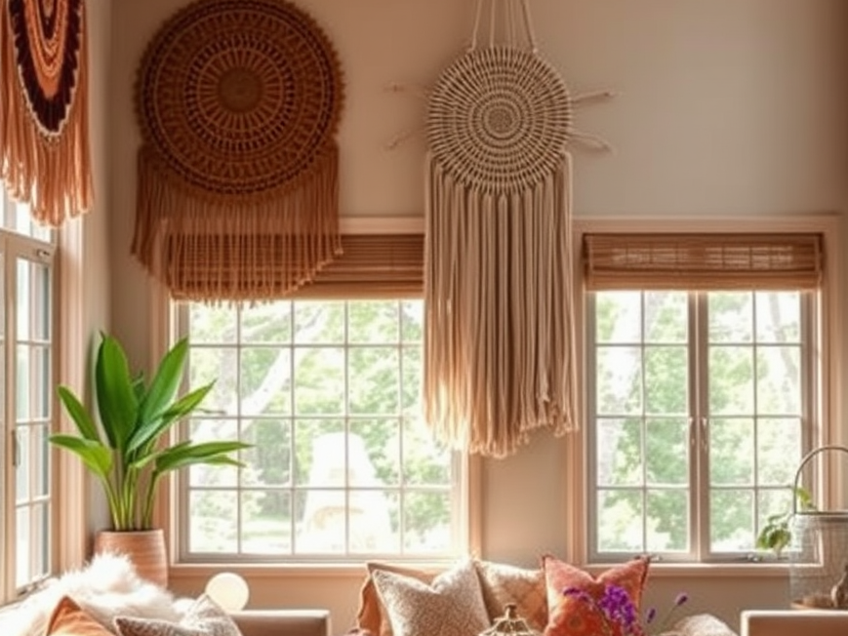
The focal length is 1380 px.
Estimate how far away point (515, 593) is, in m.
5.36
